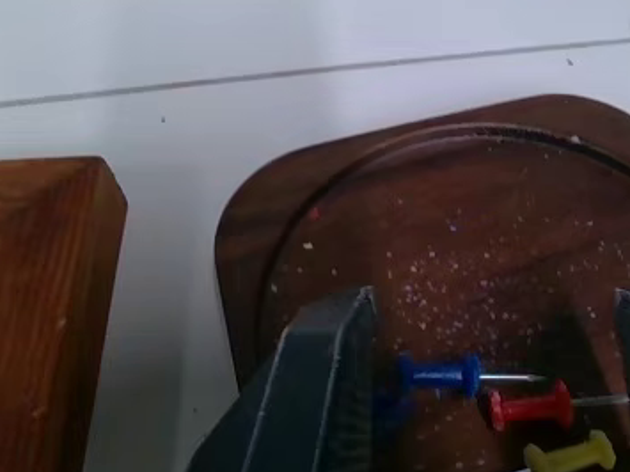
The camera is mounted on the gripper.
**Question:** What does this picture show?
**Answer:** It shows a few colorful pushpins on a dark, speckled wooden board or tray, seen from just behind a gripper.

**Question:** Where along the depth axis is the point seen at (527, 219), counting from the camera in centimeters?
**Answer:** 12.9 cm

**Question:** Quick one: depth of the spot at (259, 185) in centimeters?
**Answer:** 13.7 cm

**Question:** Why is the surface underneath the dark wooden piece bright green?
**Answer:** It isn't green; it's white.

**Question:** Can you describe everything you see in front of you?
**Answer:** A dark brown wooden board or tray with rounded corners and a curved groove sits on a white surface, with small pale specks scattered over it. Blue, red and yellow pushpins lie on it near my dark gripper fingers. Part of a reddish-brown wooden object is visible at the left edge.

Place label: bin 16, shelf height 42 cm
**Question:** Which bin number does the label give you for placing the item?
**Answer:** The label gives bin 16.

